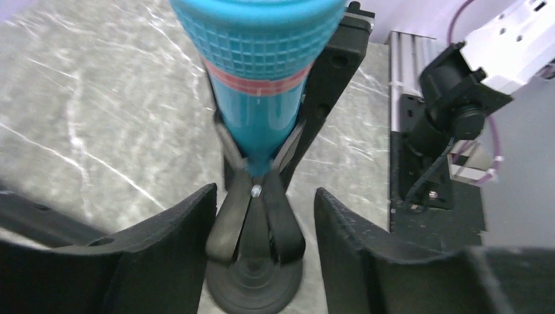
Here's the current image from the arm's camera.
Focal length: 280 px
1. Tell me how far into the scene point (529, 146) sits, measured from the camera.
0.441m or so.
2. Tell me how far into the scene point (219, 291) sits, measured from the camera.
0.298m or so.
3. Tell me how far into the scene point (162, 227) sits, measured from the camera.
0.089m or so.
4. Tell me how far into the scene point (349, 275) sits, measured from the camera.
0.078m or so.
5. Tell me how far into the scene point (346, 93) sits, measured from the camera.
0.479m or so.
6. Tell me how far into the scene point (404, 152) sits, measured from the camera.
0.406m or so.
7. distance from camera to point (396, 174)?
Maybe 0.391m.
